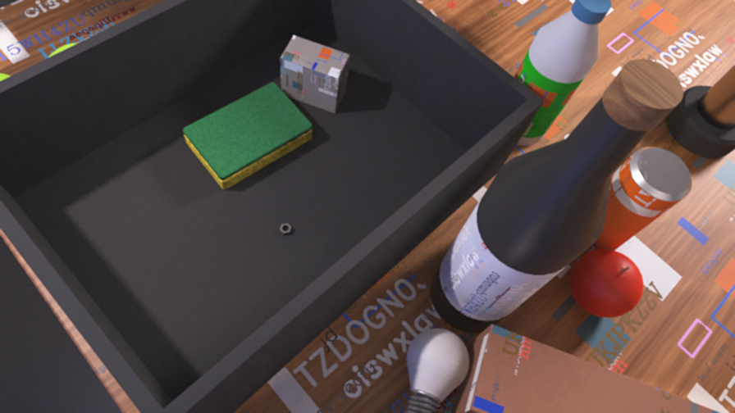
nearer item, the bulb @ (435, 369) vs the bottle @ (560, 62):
the bulb
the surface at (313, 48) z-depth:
0.554m
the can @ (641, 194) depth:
0.437m
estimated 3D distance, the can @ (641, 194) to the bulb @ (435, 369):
0.221m
